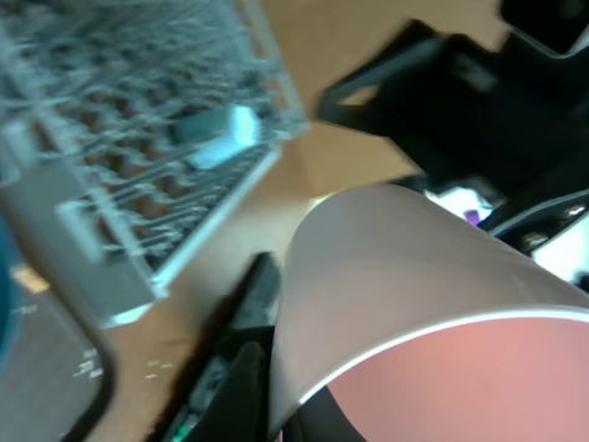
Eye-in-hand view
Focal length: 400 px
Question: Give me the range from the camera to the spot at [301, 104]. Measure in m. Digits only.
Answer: 0.892

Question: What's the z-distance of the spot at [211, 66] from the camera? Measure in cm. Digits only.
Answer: 63.1

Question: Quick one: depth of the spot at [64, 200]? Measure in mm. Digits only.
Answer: 311

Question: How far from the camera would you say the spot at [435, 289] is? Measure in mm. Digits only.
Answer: 66

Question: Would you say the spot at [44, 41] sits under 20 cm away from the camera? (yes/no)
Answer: no

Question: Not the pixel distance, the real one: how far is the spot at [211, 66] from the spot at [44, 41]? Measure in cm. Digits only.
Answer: 28.5

